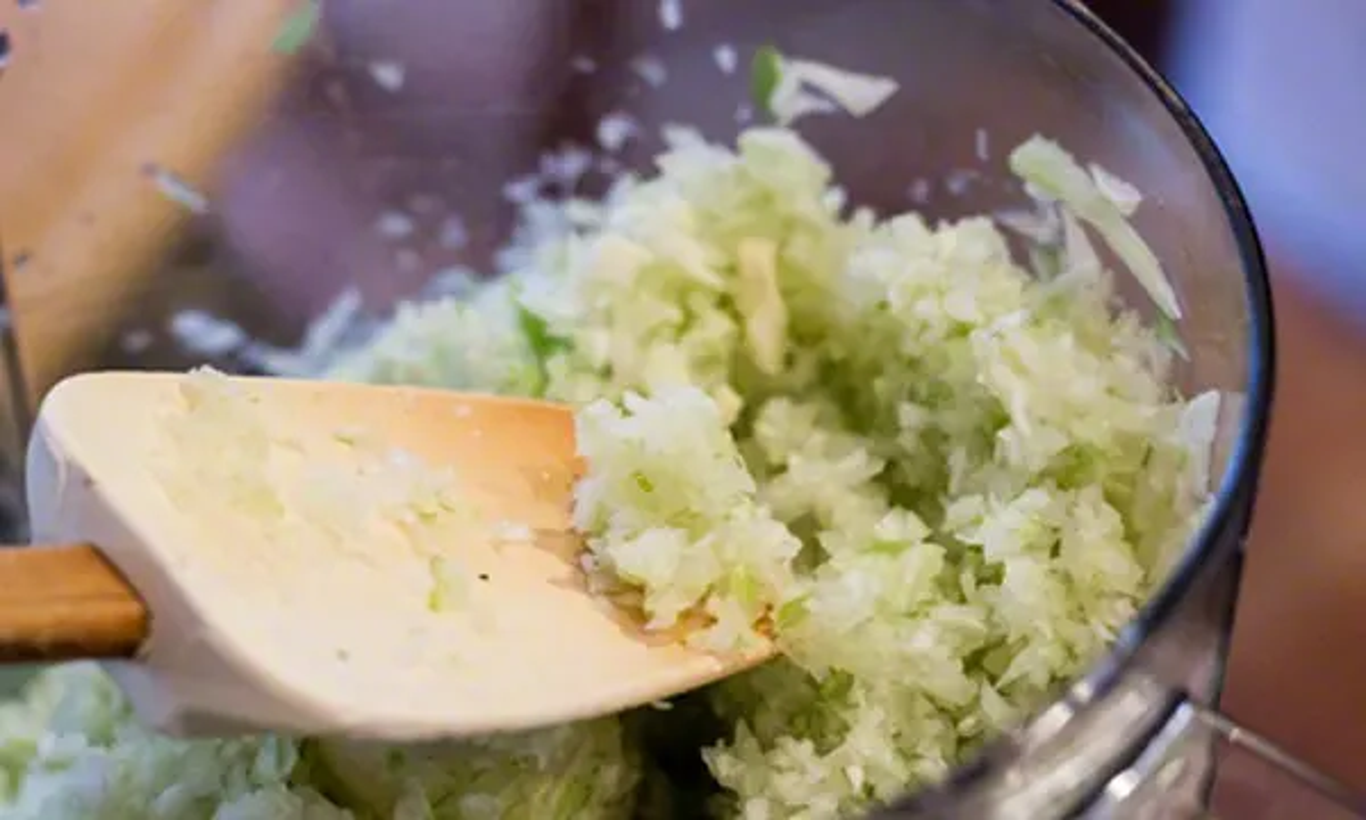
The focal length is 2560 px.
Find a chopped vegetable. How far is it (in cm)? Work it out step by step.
Pixel: (1096, 212)
Edge pixels: (1027, 142), (1180, 317)
Apparent size = sqrt((1180 - 1027)**2 + (317 - 142)**2) = 232 px
Physical size ~ 2.6 cm
Distance from the camera = focal length * physical size / apparent size = 2560 * 2.6 / 232 = 28.7 cm
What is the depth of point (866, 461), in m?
0.289
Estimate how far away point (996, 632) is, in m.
0.264
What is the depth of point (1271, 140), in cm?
36.6
